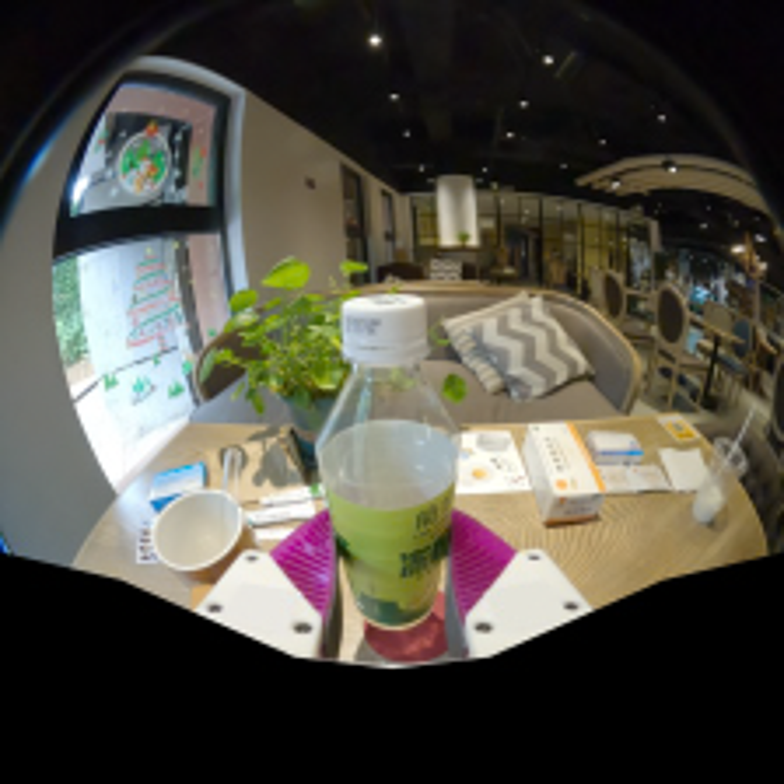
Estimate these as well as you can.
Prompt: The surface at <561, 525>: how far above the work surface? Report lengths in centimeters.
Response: 0.0cm

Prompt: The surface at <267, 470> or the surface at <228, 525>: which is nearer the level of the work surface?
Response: the surface at <267, 470>

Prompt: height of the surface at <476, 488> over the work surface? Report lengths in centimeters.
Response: 0.0cm

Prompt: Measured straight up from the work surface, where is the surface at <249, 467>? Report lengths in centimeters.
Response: 2.4cm

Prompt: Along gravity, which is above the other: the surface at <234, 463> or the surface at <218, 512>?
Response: the surface at <218, 512>

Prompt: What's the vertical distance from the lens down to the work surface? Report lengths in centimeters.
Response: 28.6cm

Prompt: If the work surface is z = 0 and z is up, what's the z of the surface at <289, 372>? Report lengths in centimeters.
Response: 15.9cm

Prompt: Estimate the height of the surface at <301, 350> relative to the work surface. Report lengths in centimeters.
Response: 18.4cm

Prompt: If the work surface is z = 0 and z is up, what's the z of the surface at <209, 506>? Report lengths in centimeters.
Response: 11.2cm

